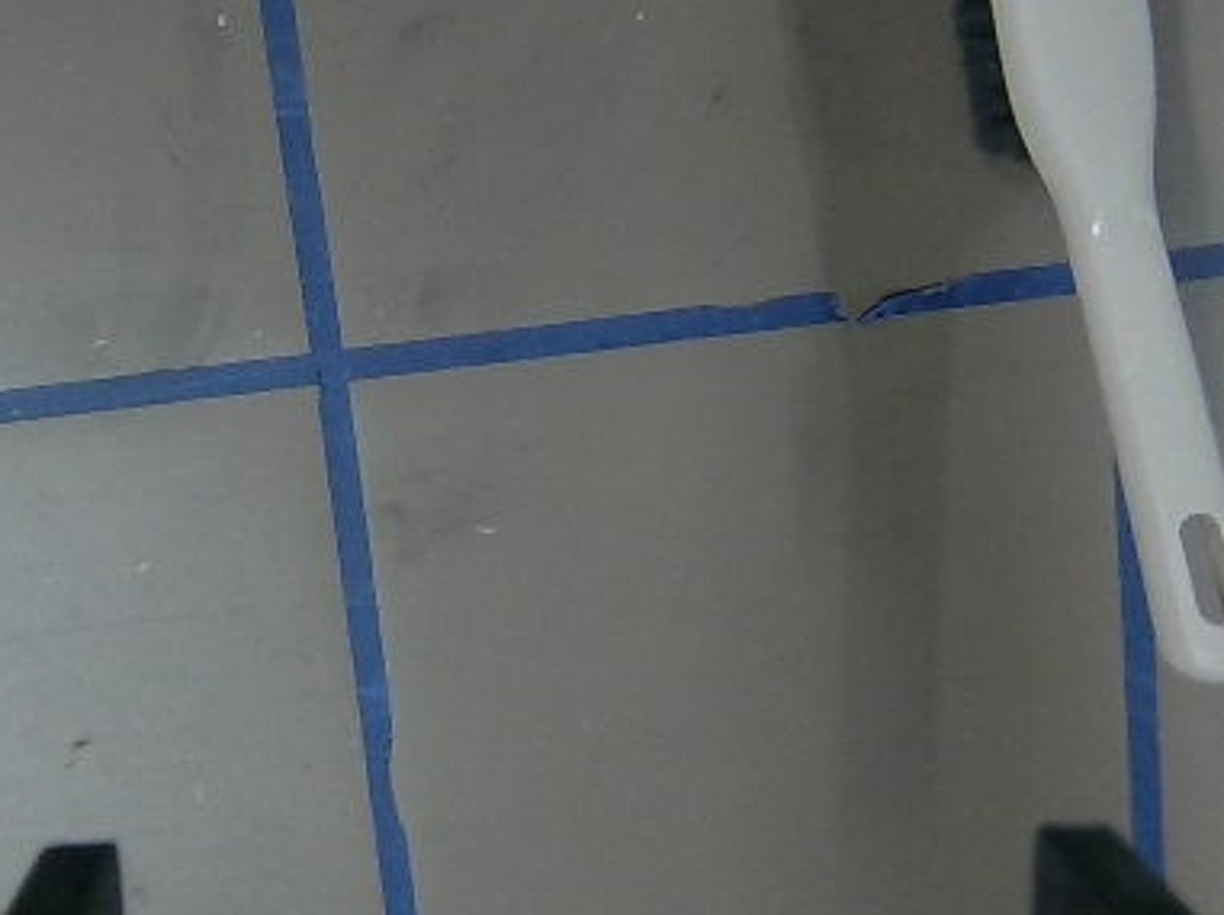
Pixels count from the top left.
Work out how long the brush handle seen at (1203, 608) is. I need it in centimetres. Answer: 12.2 cm
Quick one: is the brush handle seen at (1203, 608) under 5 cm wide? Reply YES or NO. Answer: YES
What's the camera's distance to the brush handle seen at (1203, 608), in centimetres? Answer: 38.2 cm
